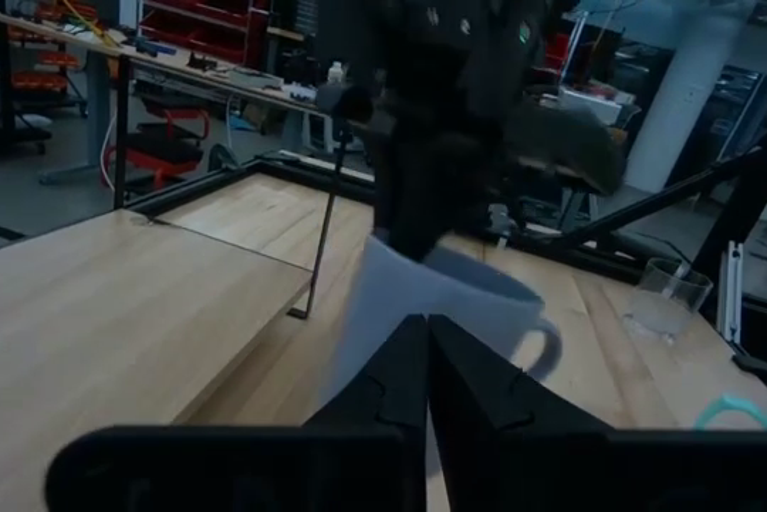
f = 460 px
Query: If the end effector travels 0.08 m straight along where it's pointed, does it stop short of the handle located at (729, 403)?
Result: yes
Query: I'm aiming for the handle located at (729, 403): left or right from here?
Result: right
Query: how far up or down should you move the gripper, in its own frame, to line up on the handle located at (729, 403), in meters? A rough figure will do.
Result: down 0.15
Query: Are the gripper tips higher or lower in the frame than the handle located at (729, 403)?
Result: higher
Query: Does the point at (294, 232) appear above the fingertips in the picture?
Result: yes
